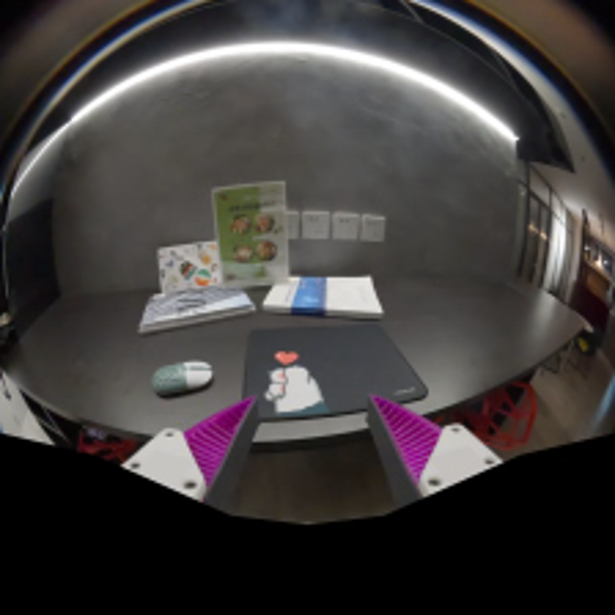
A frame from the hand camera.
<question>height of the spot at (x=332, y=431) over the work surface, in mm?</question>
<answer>0</answer>
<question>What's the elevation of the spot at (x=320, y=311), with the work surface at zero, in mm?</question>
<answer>16</answer>
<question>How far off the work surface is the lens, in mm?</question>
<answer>266</answer>
